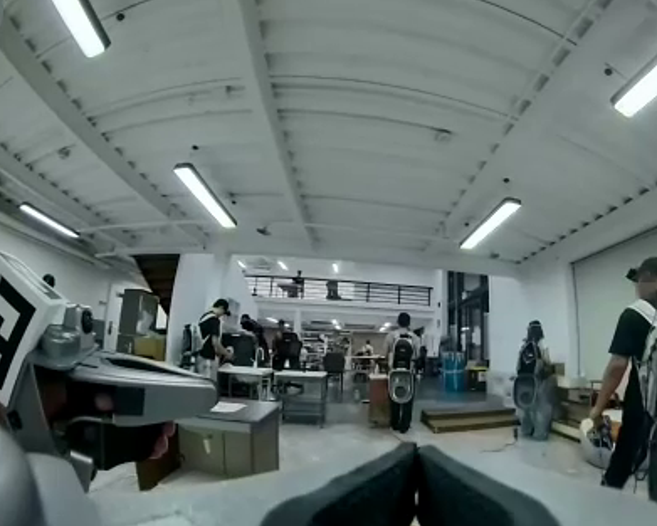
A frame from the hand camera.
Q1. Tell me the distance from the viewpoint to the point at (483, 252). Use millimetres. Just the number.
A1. 4025

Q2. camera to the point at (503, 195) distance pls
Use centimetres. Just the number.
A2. 249.8

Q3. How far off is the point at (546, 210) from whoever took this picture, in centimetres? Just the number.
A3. 247.7

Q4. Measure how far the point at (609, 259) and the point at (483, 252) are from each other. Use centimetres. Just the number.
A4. 215.4

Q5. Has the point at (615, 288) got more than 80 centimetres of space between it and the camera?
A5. Yes.

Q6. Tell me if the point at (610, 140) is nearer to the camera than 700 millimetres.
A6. No.

